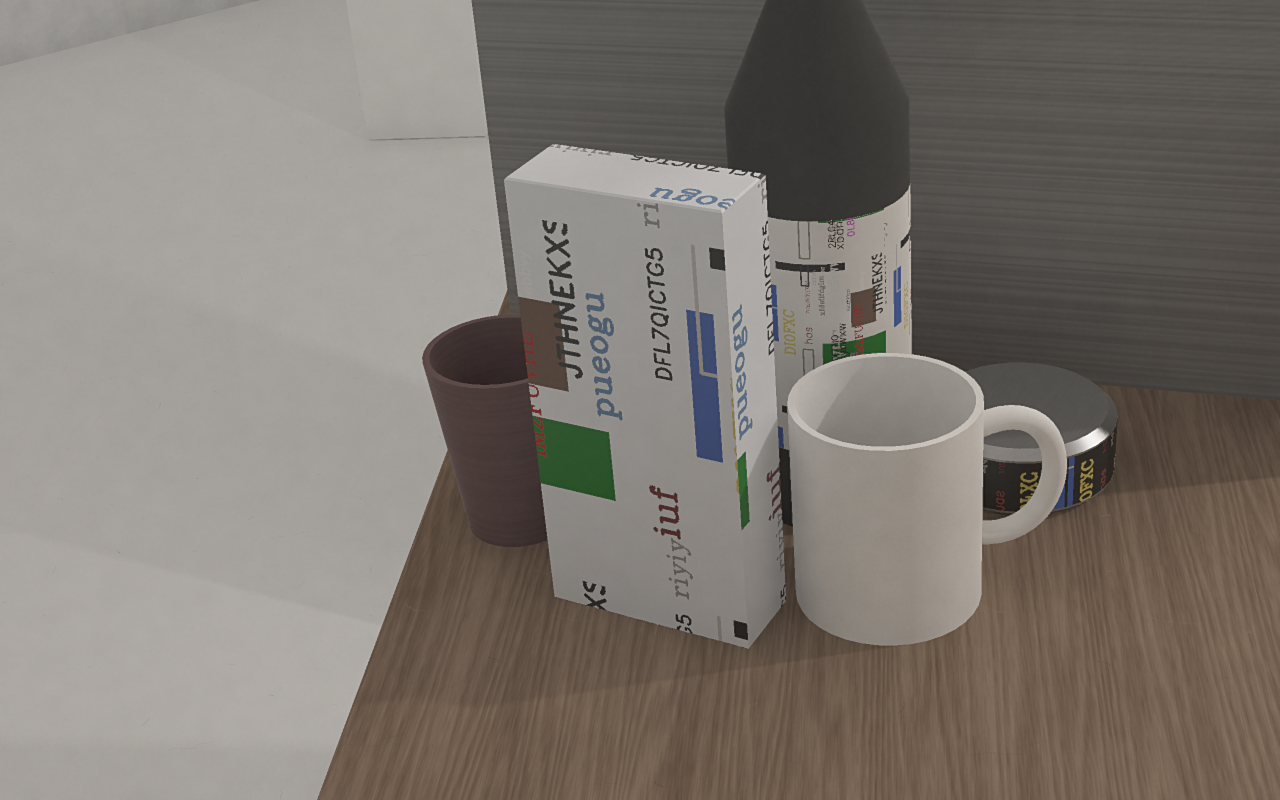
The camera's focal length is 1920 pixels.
How far into the scene is the cup at (x=489, y=427), counting from the camera in centimetres? Answer in a sentence.
In this image, the depth of the cup at (x=489, y=427) is roughly 82.0 cm.
How far are the mug at (x=900, y=503) and the cup at (x=489, y=427) from each other in centimetres? Answer in a sentence.
A string stretched from the mug at (x=900, y=503) to the cup at (x=489, y=427) would measure 18.4 cm.
Could you check which is nearer to the camera, the mug at (x=900, y=503) or pixel (x=367, y=88)? Answer in a sentence.
Of the mug at (x=900, y=503) and pixel (x=367, y=88), the one in front from the camera's view is the mug at (x=900, y=503).
